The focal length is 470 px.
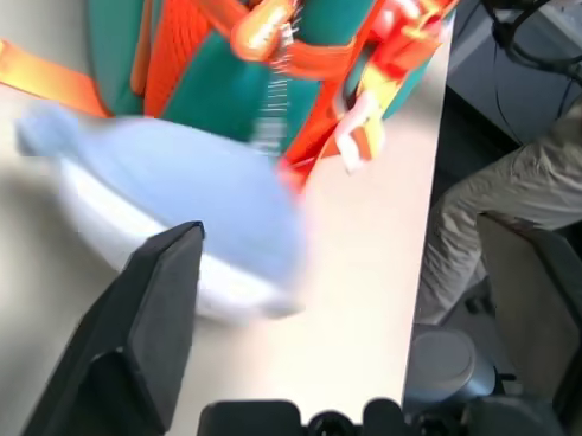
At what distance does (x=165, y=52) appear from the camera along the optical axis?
192 mm

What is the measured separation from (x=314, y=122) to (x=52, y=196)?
0.387ft

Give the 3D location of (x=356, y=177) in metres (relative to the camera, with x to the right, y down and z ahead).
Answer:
(0.046, -0.029, 0.324)

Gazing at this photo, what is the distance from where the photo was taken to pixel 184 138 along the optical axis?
0.176 m

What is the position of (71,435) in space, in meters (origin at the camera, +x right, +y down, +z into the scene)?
(-0.031, 0.031, 0.068)

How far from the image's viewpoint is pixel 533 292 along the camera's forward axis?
0.093 meters

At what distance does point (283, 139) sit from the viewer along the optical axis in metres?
0.202

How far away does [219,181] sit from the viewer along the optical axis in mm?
176

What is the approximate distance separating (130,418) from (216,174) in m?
0.106

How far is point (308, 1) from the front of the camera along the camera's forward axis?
0.536 ft

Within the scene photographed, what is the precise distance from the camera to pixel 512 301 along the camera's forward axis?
10.3cm

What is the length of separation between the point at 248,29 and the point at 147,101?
0.080m

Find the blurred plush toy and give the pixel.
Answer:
(186, 200)

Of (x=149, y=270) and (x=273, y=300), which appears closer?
(x=149, y=270)

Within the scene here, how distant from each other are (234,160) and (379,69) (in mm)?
98

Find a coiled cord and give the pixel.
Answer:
[272, 107]

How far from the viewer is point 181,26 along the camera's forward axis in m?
0.181

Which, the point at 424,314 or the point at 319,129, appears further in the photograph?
the point at 424,314

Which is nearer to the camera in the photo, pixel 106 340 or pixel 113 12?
pixel 106 340
